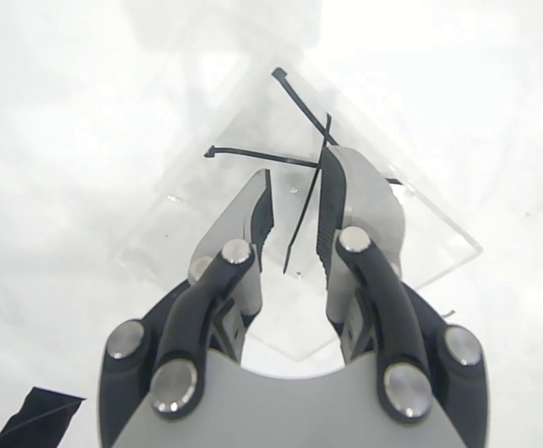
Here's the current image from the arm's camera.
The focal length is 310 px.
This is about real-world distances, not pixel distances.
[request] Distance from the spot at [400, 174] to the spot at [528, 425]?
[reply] roughly 263 millimeters
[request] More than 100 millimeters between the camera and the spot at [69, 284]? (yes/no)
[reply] yes
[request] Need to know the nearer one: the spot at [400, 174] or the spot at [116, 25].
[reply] the spot at [116, 25]
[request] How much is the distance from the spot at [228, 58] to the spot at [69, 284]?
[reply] roughly 164 millimeters
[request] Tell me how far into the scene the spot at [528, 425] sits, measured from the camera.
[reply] roughly 259 millimeters
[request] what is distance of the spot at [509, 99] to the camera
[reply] roughly 106 millimeters
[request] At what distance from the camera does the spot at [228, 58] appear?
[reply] roughly 106 millimeters
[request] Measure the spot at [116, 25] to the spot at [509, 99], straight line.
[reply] roughly 151 millimeters
